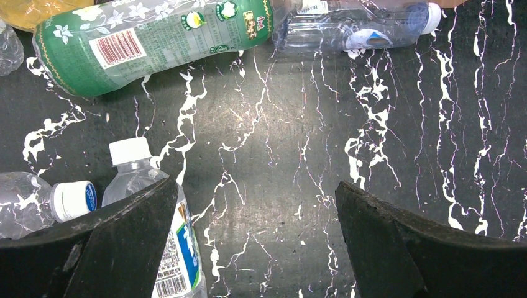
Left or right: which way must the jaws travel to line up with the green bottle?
left
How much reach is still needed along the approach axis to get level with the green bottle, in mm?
101 millimetres
